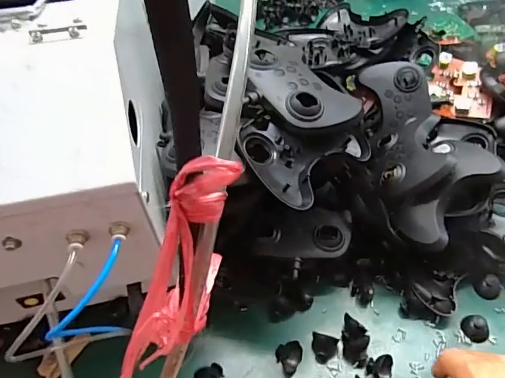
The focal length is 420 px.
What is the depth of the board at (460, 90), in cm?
62.5
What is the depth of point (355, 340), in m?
0.398
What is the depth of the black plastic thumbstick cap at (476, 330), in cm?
41.7
